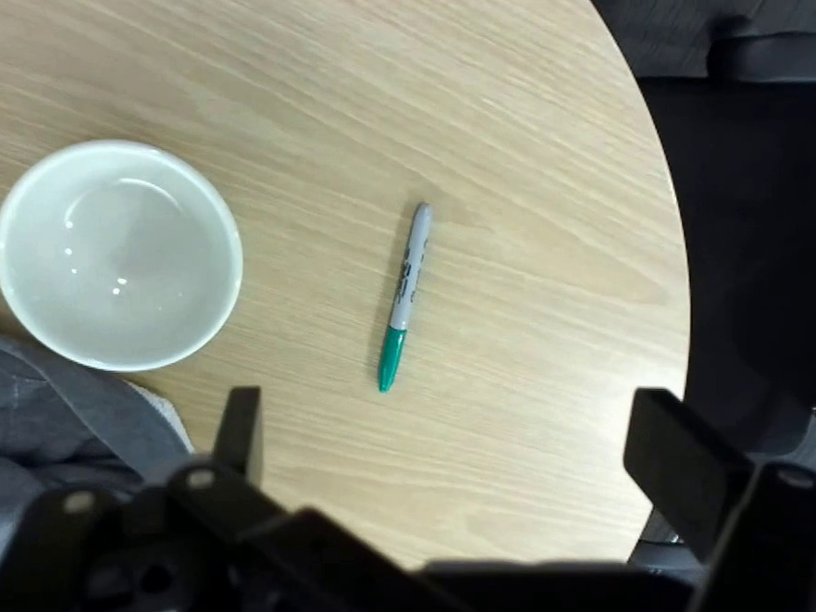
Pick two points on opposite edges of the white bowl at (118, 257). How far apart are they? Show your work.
True span ≈ 13.0 cm
Edges: (106, 369), (129, 142)
Span in pixels = √((129 - 106)² + (369 - 142)²) = 228 px
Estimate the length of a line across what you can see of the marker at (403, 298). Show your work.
True span ≈ 13.2 cm
Edges: (382, 392), (426, 203)
Span in pixels = √((426 - 382)² + (392 - 203)²) = 194 px
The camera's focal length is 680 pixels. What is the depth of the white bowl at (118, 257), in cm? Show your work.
Depth = focal length · true span / span in pixels = 680 · 13.0 / 228 = 38.8 cm
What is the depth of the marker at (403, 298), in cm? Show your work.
Depth = focal length · true span / span in pixels = 680 · 13.2 / 194 = 46.3 cm
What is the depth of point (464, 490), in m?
0.539
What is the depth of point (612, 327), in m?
0.496
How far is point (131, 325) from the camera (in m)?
0.409
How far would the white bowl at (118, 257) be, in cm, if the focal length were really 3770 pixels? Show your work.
Depth = focal length · true span / span in pixels = 3770 · 13.0 / 228 = 215.0 cm
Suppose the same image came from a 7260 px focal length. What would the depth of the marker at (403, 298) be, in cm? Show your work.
Depth = focal length · true span / span in pixels = 7260 · 13.2 / 194 = 494.0 cm
